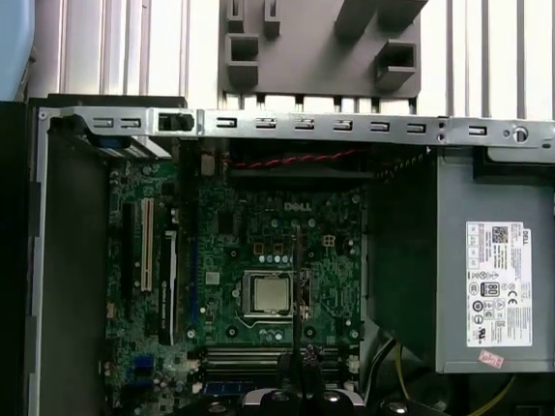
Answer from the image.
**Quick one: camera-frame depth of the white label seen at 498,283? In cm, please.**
23.8

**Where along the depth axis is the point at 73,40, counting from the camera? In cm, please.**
38.4

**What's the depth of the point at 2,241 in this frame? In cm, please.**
20.7

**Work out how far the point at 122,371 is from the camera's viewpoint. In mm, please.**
353

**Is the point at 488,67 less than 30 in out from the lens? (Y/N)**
Y

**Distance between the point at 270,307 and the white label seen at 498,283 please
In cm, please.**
19.7

